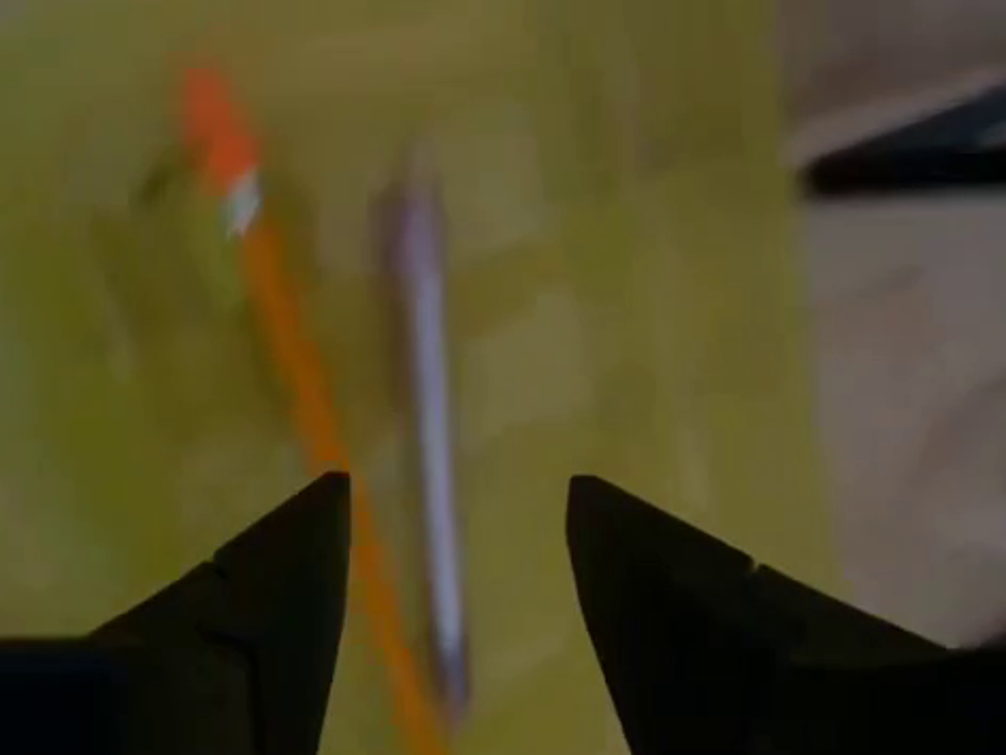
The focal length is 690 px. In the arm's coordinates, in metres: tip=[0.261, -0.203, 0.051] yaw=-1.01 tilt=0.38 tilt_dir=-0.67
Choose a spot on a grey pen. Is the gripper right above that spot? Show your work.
Grey pen: pixel (423, 427)
Spot straight below the gripper: (360, 418)
Error right in the image: about 0.015 m
Error up in the image: about -0.004 m
Image right, in the arm's axes = (cos(yaw), sin(yaw)) = (cos(-1.01), sin(-1.01)) = (0.532, -0.847)
Image up, in the arm's axes = (-sin(yaw), cos(yaw)) = (0.847, 0.532)
Move = error right * image right + error up * image up = 0.015 * (0.532, -0.847) + (-0.004) * (0.847, 0.532) = (0.005, -0.015) m
Target = tip + move = (0.261, -0.203) + (0.005, -0.015) = (0.266, -0.218) m
Length of the move = sqrt(0.005^2 + (-0.015)^2) = 0.016 m
Lined up (within 0.02 m)? 0.016 < 0.02, so yes
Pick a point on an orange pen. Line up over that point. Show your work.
Orange pen: pixel (278, 320)
Spot straight below the gripper: (360, 418)
Error right in the image: about -0.019 m
Error up in the image: about 0.024 m
Image right, in the arm's axes = (cos(yaw), sin(yaw)) = (cos(-1.01), sin(-1.01)) = (0.532, -0.847)
Image up, in the arm's axes = (-sin(yaw), cos(yaw)) = (0.847, 0.532)
Move = error right * image right + error up * image up = -0.019 * (0.532, -0.847) + 0.024 * (0.847, 0.532) = (0.010, 0.029) m
Target = tip + move = (0.261, -0.203) + (0.010, 0.029) = (0.271, -0.174) m
Length of the move = sqrt(0.010^2 + 0.029^2) = 0.031 m
Lined up before the move (within 0.02 m)? 0.031 >= 0.02, so no
